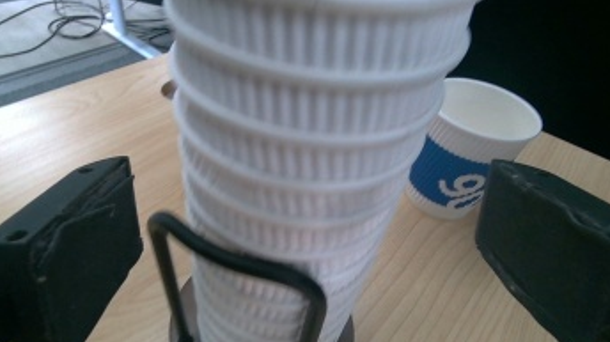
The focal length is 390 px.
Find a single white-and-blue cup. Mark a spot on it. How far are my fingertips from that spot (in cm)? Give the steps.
Where the fingertips would meet: pixel (318, 203), depth ≈ 11.2 cm
Single white-and-blue cup: pixel (470, 158), depth ≈ 26.2 cm
Ahead = object depth - fingertip depth = 26.2 - 11.2 = 15.0 cm
Right of the fingertips ≈ 11.9 cm
Down from the fingertips ≈ -2.1 cm
Straight-line distance = sqrt(ahead^2 + right^2 + down^2) = sqrt(15.0^2 + 11.9^2 + (-2.1)^2) = 19.3 cm
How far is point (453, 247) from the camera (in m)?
0.295
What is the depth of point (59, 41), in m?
1.779
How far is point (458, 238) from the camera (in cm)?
30.2
